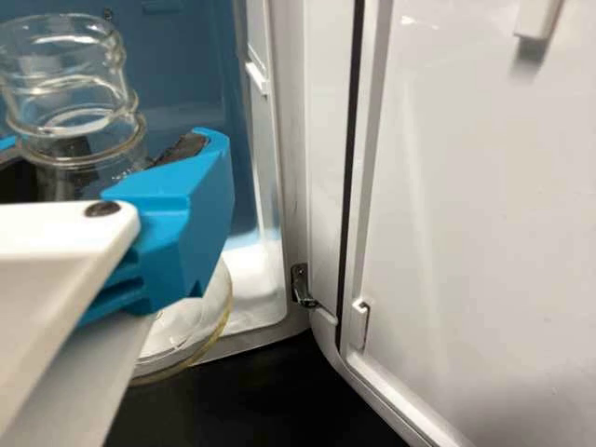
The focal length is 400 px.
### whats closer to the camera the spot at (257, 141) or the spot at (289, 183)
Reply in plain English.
Of the spot at (257, 141) and the spot at (289, 183), the camera is closer to the spot at (289, 183).

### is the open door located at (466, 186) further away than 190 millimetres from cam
no

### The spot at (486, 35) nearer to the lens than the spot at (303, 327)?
yes

